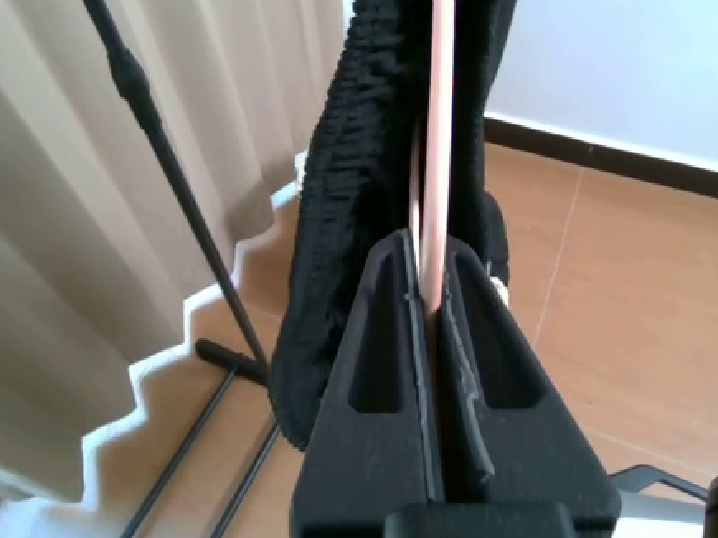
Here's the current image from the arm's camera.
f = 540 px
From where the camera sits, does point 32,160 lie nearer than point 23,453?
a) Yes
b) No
a) Yes
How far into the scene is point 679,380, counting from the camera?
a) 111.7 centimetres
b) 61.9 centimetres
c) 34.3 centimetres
a) 111.7 centimetres
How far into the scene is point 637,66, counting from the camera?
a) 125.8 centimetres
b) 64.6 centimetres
a) 125.8 centimetres
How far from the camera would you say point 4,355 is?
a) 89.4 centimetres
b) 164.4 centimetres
a) 89.4 centimetres
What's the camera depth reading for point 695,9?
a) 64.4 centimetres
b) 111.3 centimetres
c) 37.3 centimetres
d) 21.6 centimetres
b) 111.3 centimetres
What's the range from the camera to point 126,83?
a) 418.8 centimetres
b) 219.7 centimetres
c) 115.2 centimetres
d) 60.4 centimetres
d) 60.4 centimetres
